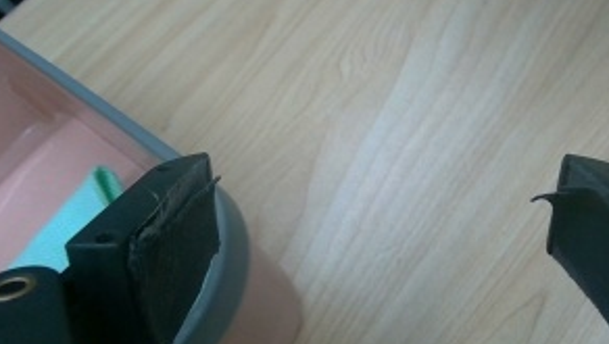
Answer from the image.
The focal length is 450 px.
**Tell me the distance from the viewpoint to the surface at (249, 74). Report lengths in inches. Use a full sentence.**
Along the camera's viewing axis, the surface at (249, 74) is 11.6 inches out.

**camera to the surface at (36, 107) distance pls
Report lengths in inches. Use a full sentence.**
Seen from the camera, the surface at (36, 107) lies at a depth of 12.7 inches.

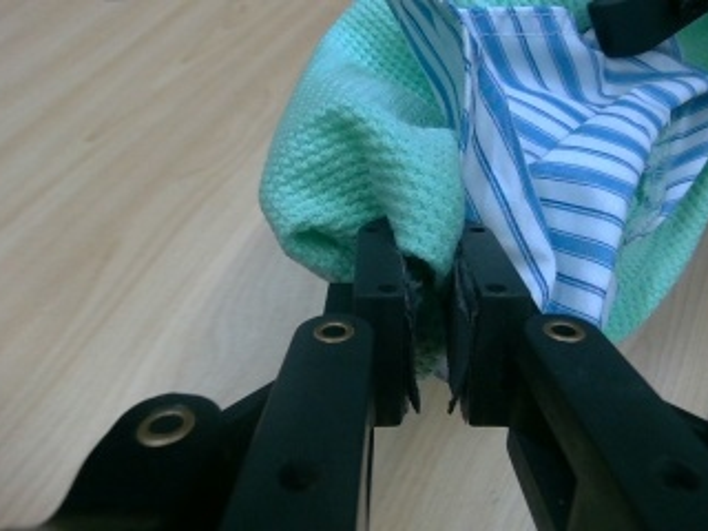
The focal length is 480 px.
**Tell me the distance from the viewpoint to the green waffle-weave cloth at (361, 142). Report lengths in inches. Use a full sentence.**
Along the camera's viewing axis, the green waffle-weave cloth at (361, 142) is 4.1 inches out.

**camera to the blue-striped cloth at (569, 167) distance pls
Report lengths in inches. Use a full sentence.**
Seen from the camera, the blue-striped cloth at (569, 167) lies at a depth of 4.3 inches.

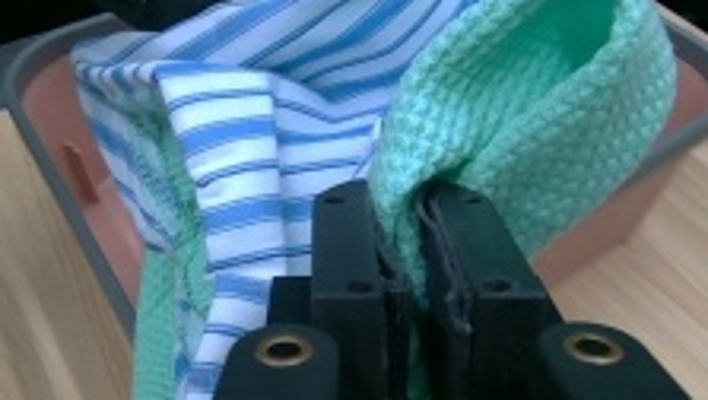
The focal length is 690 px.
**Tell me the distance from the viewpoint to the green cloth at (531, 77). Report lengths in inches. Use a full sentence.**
Along the camera's viewing axis, the green cloth at (531, 77) is 3.9 inches out.

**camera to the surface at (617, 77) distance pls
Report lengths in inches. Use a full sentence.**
Seen from the camera, the surface at (617, 77) lies at a depth of 3.7 inches.

